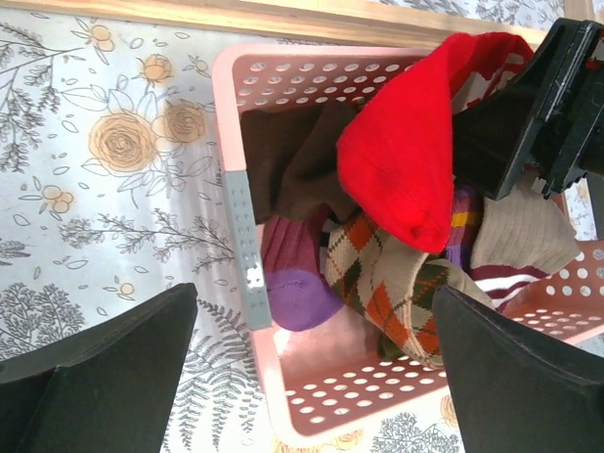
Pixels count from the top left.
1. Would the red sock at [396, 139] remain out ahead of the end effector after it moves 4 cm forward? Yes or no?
Yes
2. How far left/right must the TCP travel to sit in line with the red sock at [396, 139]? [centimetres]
Right: 4 cm
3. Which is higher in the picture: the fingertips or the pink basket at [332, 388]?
The fingertips
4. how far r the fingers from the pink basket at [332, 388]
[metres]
0.15 m
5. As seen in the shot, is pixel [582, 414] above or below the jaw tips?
Below
